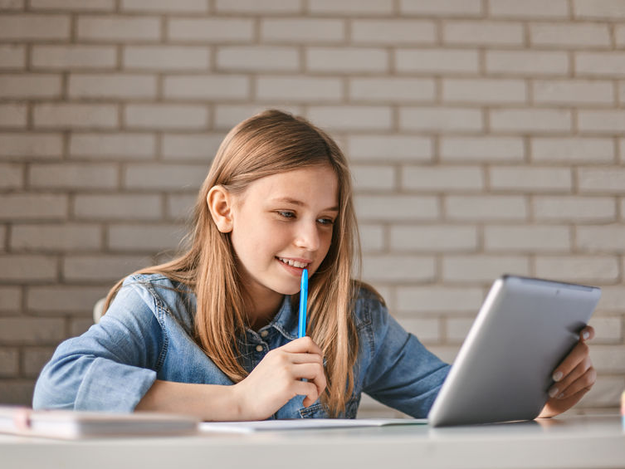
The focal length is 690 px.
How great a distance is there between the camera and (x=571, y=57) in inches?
87.0

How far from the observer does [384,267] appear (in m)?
2.11

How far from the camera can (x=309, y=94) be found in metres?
2.13

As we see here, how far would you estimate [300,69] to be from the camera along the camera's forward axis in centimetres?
213

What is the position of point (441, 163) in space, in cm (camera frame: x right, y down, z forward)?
(40, -22, 214)

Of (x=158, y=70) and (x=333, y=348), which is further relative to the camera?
(x=158, y=70)

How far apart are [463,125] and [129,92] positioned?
3.43 ft

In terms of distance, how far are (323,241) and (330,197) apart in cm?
9

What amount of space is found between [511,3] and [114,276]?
1514mm

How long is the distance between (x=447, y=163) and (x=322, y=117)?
1.37ft

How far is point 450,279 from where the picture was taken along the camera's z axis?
2120 mm

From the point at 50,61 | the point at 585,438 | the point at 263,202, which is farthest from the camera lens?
the point at 50,61

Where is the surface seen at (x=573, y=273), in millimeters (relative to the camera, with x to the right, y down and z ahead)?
(817, 122, 2150)

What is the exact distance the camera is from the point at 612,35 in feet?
7.29

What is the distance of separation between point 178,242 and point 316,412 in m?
0.84

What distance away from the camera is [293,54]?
2135mm

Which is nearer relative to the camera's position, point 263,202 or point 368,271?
point 263,202

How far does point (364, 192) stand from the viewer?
2.12 metres

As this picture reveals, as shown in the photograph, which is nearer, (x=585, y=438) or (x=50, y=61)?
(x=585, y=438)

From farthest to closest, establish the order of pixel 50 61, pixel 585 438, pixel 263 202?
pixel 50 61 > pixel 263 202 > pixel 585 438

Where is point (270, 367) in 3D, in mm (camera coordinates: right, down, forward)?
(-59, 184, 952)

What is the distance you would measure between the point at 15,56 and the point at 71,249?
62 centimetres

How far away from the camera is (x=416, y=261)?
2114 millimetres
